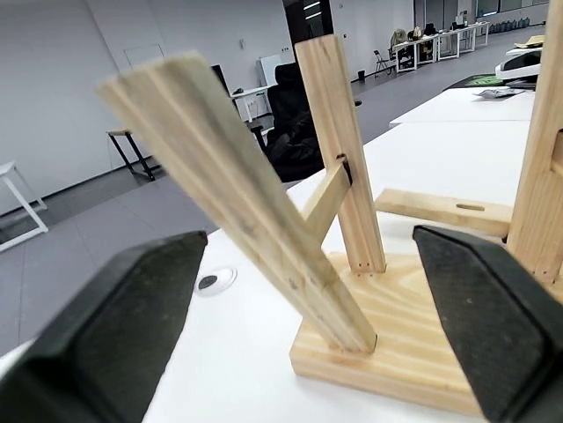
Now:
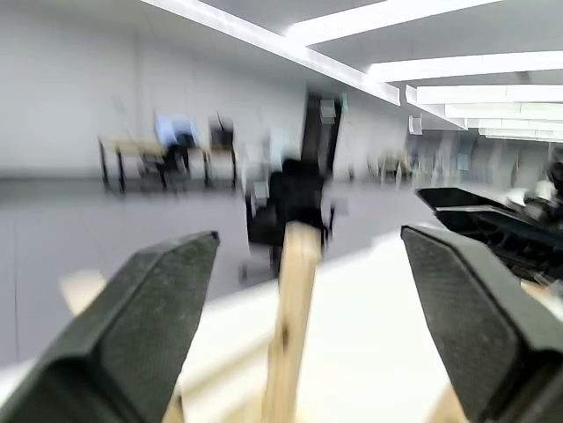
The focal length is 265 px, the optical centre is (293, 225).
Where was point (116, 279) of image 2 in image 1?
on the gripper
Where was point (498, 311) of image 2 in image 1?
on the gripper
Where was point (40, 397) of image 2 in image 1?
on the gripper
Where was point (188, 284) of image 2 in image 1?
on the gripper
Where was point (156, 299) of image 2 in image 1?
on the gripper
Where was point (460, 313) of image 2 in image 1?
on the gripper
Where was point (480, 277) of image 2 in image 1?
on the gripper
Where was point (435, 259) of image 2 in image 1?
on the gripper
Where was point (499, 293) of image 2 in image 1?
on the gripper
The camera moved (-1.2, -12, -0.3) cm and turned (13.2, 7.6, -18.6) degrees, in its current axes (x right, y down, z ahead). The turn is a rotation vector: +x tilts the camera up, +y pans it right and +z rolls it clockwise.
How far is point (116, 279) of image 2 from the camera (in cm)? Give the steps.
In image 1: it moves with the camera, so can't triangulate
Depth ~ 6.2 cm
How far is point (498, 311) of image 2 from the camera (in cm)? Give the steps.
In image 1: it moves with the camera, so can't triangulate
Depth ~ 5.4 cm
